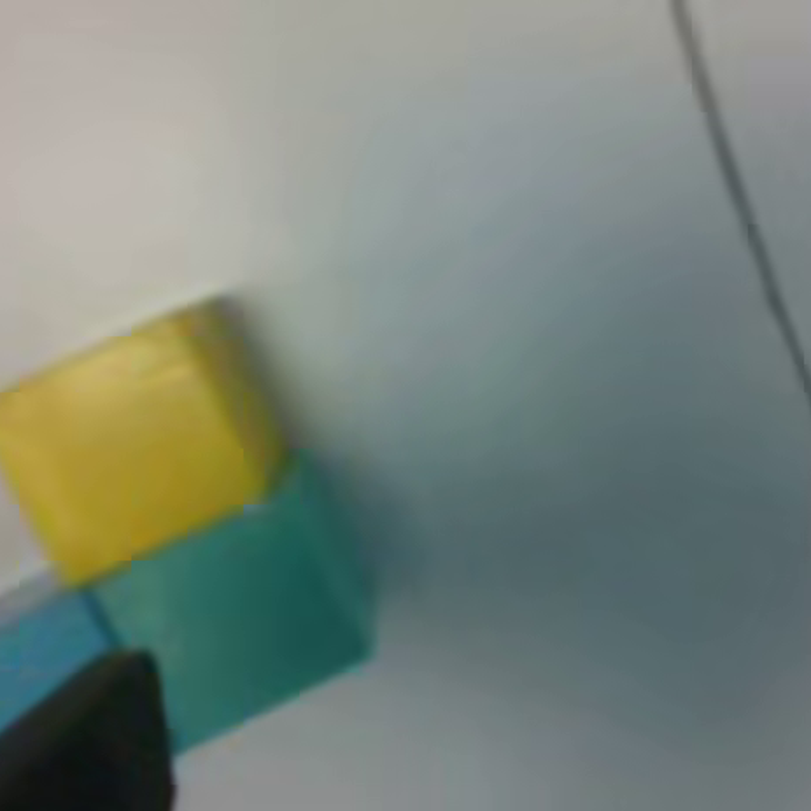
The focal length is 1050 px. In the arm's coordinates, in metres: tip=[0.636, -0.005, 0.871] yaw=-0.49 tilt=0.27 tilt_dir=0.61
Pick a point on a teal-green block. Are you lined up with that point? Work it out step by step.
Teal-green block: at (251, 608)
Spot straight below the gripper: (415, 484)
Error right in the image ≈ -0.034 m
Error up in the image ≈ -0.016 m
Image right, in the arm's axes = (cos(yaw), sin(yaw)) = (cos(-0.49), sin(-0.49)) = (0.882, -0.471)
Image up, in the arm's axes = (-sin(yaw), cos(yaw)) = (0.471, 0.882)
Move = error right * image right + error up * image up = -0.034 * (0.882, -0.471) + (-0.016) * (0.471, 0.882) = (-0.038, 0.002) m
New position = tip + move = (0.636, -0.005) + (-0.038, 0.002) = (0.598, -0.003) m
Length of the move = sqrt((-0.038)^2 + 0.002^2) = 0.038 m
Lined up (within 0.02 m)? 0.038 >= 0.02, so no
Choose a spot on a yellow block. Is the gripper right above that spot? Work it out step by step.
Yellow block: at (146, 437)
Spot straight below the gripper: (415, 484)
Error right in the image ≈ -0.052 m
Error up in the image ≈ 0.017 m
Image right, in the arm's axes = (cos(yaw), sin(yaw)) = (cos(-0.49), sin(-0.49)) = (0.882, -0.471)
Image up, in the arm's axes = (-sin(yaw), cos(yaw)) = (0.471, 0.882)
Move = error right * image right + error up * image up = -0.052 * (0.882, -0.471) + 0.017 * (0.471, 0.882) = (-0.038, 0.039) m
New position = tip + move = (0.636, -0.005) + (-0.038, 0.039) = (0.598, 0.034) m
Length of the move = sqrt((-0.038)^2 + 0.039^2) = 0.054 m
Lined up (within 0.02 m)? 0.054 >= 0.02, so no
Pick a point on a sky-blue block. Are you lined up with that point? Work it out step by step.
Sky-blue block: at (18, 647)
Spot straight below the gripper: (415, 484)
Error right in the image ≈ -0.076 m
Error up in the image ≈ -0.020 m
Image right, in the arm's axes = (cos(yaw), sin(yaw)) = (cos(-0.49), sin(-0.49)) = (0.882, -0.471)
Image up, in the arm's axes = (-sin(yaw), cos(yaw)) = (0.471, 0.882)
Move = error right * image right + error up * image up = -0.076 * (0.882, -0.471) + (-0.020) * (0.471, 0.882) = (-0.076, 0.018) m
New position = tip + move = (0.636, -0.005) + (-0.076, 0.018) = (0.560, 0.013) m
Length of the move = sqrt((-0.076)^2 + 0.018^2) = 0.078 m
Lined up (within 0.02 m)? 0.078 >= 0.02, so no
